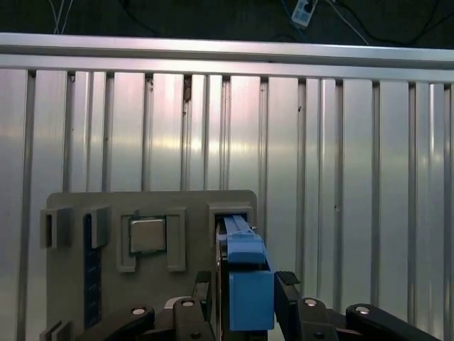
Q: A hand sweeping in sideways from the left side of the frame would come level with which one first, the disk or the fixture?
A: the fixture
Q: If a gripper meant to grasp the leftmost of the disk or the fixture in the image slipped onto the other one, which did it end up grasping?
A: the disk
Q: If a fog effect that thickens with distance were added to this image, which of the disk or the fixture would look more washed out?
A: the fixture
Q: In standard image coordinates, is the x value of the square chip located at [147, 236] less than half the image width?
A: yes
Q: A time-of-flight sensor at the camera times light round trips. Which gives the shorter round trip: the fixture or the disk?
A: the disk
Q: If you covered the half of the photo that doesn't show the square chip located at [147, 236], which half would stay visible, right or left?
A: left
